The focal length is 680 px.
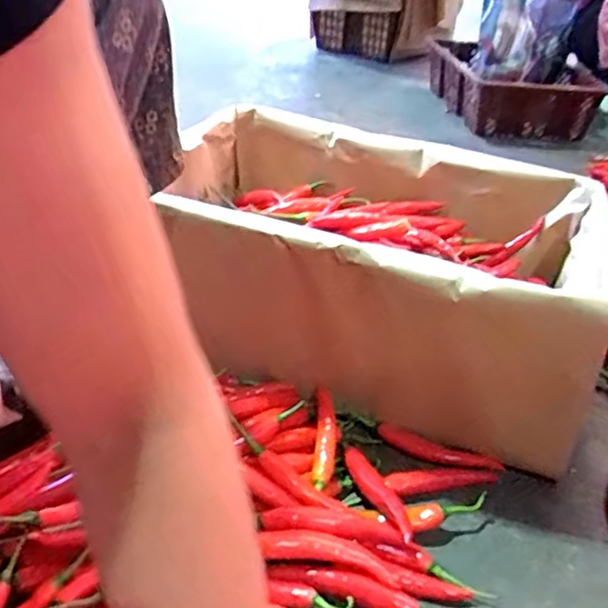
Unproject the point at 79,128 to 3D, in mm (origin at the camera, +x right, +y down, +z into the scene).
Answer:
(-72, -56, 224)

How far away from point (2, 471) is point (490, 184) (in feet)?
1.87

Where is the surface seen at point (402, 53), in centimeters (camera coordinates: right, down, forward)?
(31.2, -79.5, 218.5)

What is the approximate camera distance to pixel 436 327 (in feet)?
2.00

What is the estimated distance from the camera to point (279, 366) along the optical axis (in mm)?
698

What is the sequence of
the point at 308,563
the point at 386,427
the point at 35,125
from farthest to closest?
the point at 386,427 → the point at 308,563 → the point at 35,125

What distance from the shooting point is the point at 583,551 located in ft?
1.99

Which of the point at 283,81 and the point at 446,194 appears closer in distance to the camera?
the point at 446,194

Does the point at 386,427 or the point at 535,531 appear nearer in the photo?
the point at 535,531

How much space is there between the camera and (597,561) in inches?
23.56

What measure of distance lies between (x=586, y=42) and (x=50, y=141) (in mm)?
2002

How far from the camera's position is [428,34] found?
6.798 ft

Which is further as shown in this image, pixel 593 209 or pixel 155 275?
pixel 593 209

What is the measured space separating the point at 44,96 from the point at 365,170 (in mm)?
666

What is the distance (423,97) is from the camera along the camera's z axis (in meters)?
2.04

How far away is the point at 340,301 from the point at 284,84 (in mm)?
1517

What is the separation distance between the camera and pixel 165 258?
11.11 inches

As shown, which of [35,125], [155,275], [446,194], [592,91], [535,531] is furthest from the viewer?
[592,91]

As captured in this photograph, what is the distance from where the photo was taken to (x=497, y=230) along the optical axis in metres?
0.78

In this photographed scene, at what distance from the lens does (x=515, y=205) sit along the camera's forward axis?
2.445 ft

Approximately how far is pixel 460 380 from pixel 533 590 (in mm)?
190

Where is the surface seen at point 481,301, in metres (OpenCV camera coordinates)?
(0.147, -0.002, 0.565)

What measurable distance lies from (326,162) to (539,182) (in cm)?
27.3
